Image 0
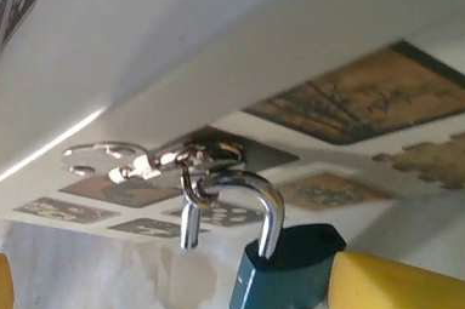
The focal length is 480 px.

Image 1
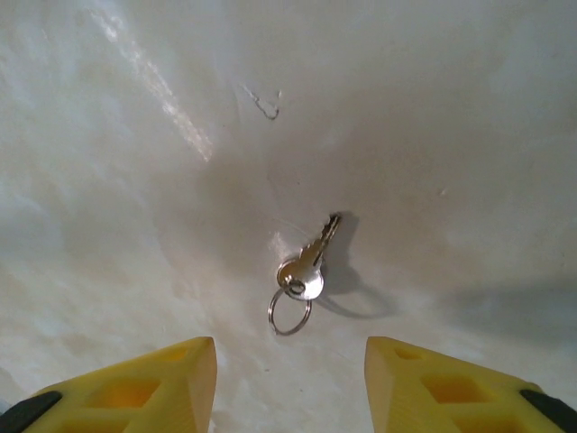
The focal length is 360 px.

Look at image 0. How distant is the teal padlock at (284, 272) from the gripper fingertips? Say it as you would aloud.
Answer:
Three centimetres
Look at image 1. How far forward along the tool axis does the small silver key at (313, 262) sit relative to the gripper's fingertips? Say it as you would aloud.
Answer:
Two centimetres
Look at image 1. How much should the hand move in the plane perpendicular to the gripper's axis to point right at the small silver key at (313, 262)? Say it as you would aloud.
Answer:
One centimetre to the right; two centimetres up
